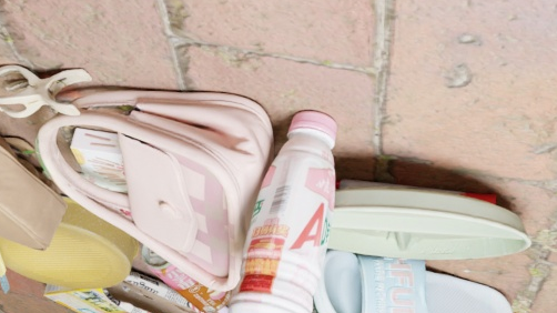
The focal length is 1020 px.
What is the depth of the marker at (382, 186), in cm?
95.1
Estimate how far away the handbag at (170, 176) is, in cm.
96.4
